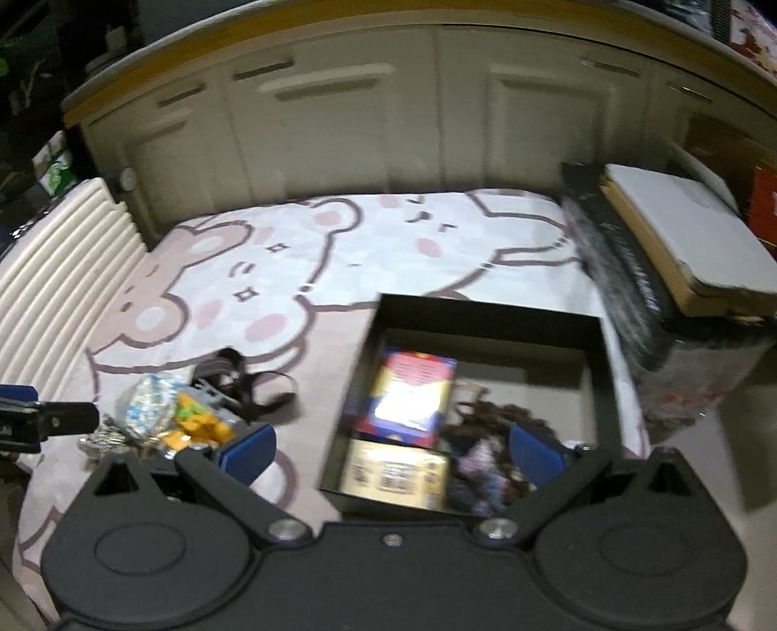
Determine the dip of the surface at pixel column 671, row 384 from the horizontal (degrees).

about 88°

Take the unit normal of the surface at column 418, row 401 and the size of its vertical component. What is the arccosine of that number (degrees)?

about 3°

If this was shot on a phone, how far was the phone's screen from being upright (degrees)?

about 46°

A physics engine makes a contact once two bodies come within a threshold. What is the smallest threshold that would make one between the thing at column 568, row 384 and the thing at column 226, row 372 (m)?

about 0.069 meters

